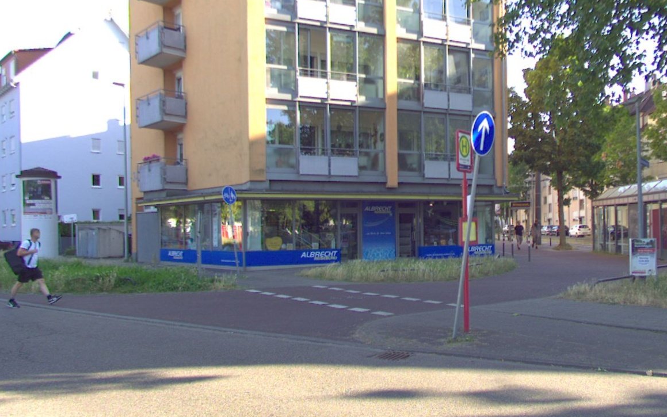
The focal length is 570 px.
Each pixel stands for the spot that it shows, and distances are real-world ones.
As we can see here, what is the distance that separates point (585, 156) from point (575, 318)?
25.0 meters

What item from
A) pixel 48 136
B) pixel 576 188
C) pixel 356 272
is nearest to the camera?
pixel 356 272

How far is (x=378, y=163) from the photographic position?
22.6 meters

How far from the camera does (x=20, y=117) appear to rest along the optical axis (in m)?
45.7

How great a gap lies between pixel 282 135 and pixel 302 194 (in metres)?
3.16

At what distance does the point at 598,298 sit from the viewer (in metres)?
11.8

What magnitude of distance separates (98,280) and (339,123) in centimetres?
1071

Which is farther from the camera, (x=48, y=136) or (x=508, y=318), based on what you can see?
(x=48, y=136)

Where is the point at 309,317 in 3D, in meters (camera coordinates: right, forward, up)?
(-0.43, 11.03, -2.02)

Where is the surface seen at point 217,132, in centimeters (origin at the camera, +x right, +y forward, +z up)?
(-446, 2320, 289)

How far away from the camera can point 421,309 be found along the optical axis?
11.5 m

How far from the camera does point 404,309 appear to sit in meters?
11.6

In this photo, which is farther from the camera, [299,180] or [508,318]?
[299,180]

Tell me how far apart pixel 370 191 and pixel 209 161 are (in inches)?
261

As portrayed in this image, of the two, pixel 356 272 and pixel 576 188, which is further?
pixel 576 188

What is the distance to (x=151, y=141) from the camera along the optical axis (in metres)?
28.0

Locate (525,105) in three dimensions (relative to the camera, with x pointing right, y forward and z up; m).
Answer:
(11.05, 32.11, 5.79)

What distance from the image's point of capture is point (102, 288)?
15764mm

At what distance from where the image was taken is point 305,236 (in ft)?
79.5

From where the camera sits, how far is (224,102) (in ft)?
74.6

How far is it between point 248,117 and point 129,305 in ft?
28.7

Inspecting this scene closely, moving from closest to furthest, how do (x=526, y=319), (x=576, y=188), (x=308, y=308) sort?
(x=526, y=319) < (x=308, y=308) < (x=576, y=188)

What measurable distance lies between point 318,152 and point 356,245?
5.64 metres
